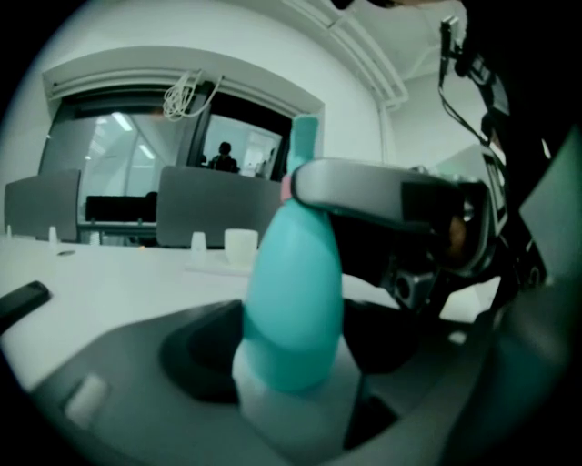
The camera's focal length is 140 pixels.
[request] So how far away from us is pixel (211, 292) in this picture?
[reply] 18.8 centimeters
[request] Depth to pixel (214, 244), please.
[reply] 39.3 centimeters
[request] Verify: pixel (226, 116) has smaller depth from the camera than pixel (227, 234). Answer yes or no.
[reply] no
[request] How far from pixel (211, 292) is pixel (250, 248)?
[reply] 14.0 centimeters
[request] For this image, determine the depth of pixel (185, 268).
[reply] 24.6 centimeters
